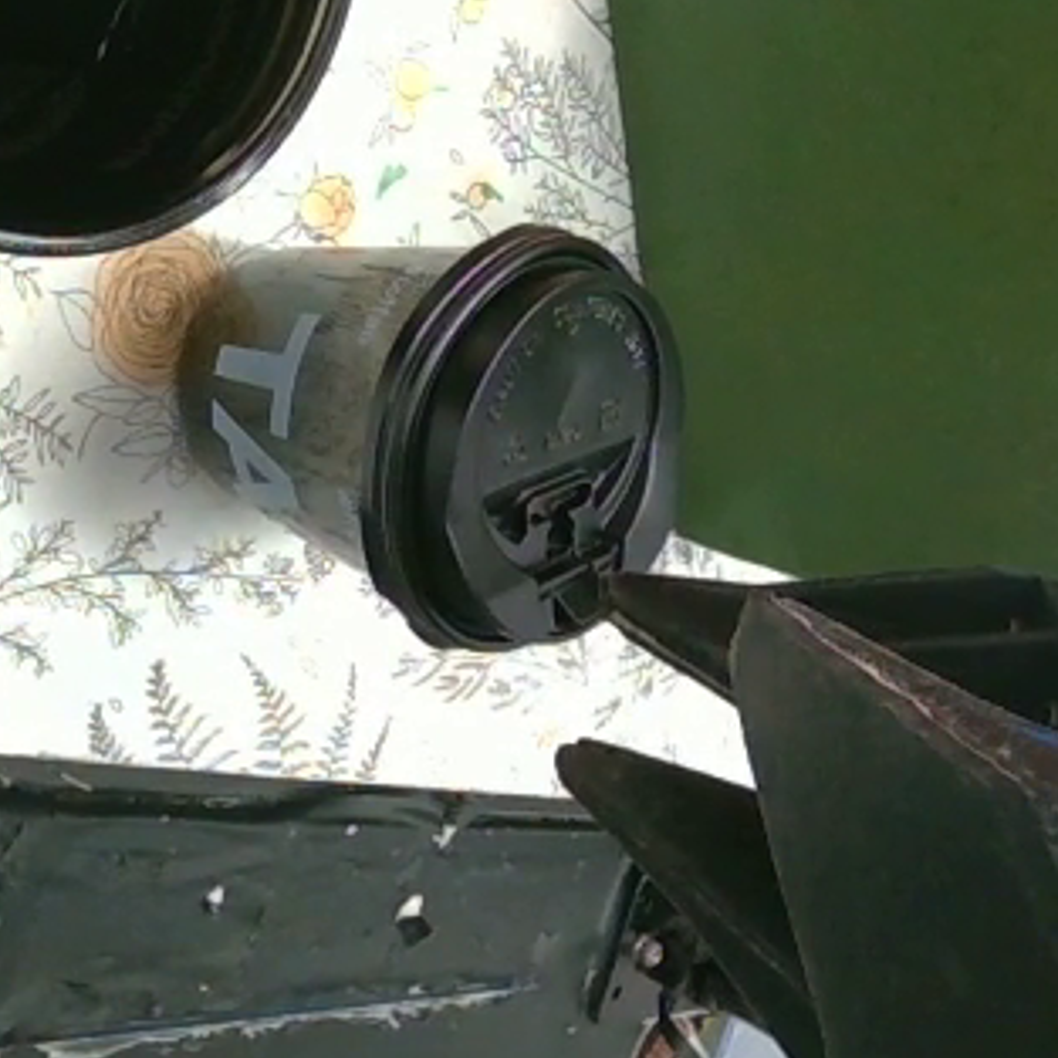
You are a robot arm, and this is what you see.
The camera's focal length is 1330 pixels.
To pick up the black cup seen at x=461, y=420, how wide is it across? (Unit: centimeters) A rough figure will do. ~8 cm
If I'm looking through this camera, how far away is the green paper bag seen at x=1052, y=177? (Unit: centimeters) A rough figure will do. ~33 cm
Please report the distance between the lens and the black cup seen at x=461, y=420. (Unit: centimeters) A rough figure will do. ~25 cm
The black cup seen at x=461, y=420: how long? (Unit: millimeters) ~114 mm
